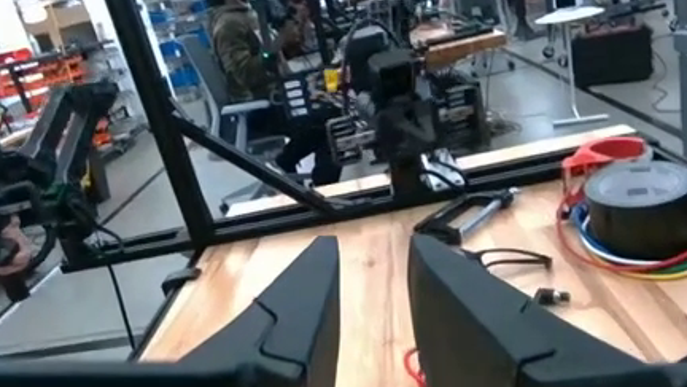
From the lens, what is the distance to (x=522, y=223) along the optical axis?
2.318ft

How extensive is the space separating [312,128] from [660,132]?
1931 mm

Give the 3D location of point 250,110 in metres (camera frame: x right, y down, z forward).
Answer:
(-0.472, -0.419, 2.576)

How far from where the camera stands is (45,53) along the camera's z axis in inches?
183.42

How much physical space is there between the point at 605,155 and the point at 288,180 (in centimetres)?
47.4

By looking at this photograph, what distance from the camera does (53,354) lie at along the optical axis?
7.190ft

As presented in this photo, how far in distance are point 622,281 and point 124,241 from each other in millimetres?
795

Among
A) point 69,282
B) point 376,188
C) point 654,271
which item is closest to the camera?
point 654,271

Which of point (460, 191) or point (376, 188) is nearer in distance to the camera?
point (460, 191)

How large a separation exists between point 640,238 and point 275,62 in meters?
2.134

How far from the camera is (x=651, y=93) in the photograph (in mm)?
3532

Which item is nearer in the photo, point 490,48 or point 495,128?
point 490,48

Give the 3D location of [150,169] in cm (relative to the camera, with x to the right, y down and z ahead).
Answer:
(-171.1, -21.2, 448.3)

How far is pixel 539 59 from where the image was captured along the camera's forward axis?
500.8cm

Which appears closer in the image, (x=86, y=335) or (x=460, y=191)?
(x=460, y=191)

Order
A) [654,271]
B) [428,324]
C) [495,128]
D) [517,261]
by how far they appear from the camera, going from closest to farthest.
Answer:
[428,324] < [654,271] < [517,261] < [495,128]

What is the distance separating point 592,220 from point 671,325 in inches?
5.85

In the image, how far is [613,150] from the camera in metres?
0.737

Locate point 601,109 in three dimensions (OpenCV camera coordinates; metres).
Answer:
(1.713, -0.562, 3.464)

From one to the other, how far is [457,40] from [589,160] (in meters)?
1.662

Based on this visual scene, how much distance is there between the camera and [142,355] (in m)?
0.624

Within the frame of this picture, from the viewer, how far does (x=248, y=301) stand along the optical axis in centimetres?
68.6

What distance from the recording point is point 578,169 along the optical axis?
2.331 ft
